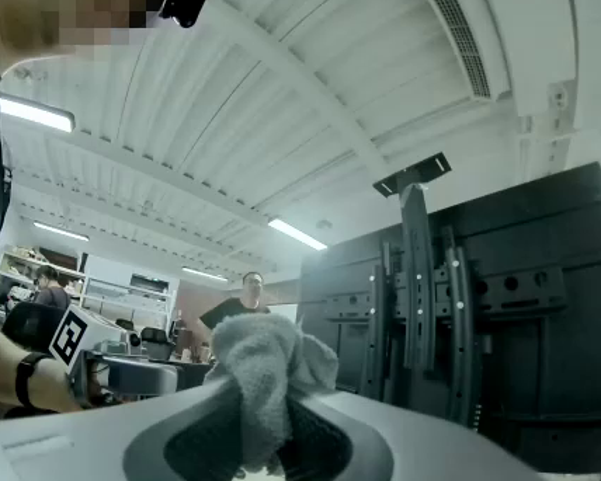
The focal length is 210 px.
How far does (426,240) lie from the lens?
55.6 centimetres

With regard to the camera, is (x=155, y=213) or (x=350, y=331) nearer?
(x=350, y=331)

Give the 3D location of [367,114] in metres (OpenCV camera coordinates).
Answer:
(0.545, -1.008, 1.606)

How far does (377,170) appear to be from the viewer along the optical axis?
195.0cm

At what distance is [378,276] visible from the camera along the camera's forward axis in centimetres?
58.2

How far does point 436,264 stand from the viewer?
0.55m

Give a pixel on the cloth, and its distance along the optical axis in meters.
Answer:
[266,369], 0.083 meters

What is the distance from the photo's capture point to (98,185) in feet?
7.47

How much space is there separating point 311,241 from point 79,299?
4.69 meters

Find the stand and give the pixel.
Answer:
(475,323)

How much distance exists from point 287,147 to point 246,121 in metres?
0.45

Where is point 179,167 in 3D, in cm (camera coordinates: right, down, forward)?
(-136.6, -88.7, 218.4)

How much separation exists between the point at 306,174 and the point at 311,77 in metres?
1.07

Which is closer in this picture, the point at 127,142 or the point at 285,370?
the point at 285,370

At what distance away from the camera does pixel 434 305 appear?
0.48 m

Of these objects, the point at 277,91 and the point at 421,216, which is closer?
the point at 421,216

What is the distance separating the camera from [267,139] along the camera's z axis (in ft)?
6.23

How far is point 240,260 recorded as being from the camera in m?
4.51

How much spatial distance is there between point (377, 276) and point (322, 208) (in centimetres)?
232.1
